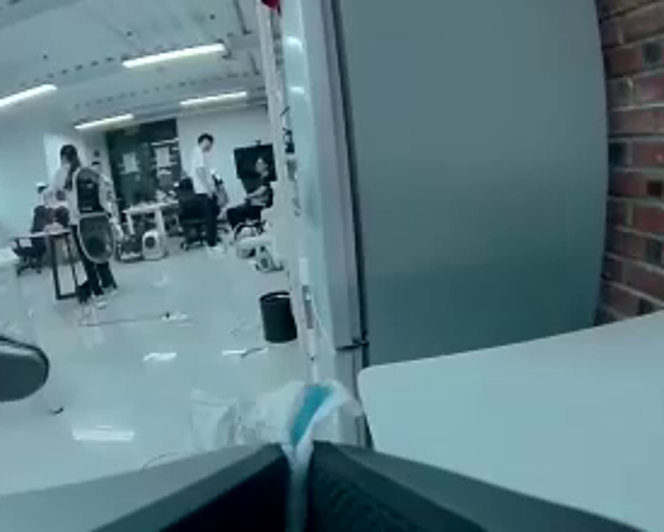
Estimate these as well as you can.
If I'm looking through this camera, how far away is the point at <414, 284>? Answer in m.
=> approximately 0.576 m
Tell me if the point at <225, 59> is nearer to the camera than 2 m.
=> no
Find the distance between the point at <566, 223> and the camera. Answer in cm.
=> approximately 59.2 cm
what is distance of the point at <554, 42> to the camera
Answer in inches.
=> approximately 20.0 in
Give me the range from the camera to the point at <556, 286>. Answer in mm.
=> approximately 622 mm
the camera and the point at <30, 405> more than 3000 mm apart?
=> no
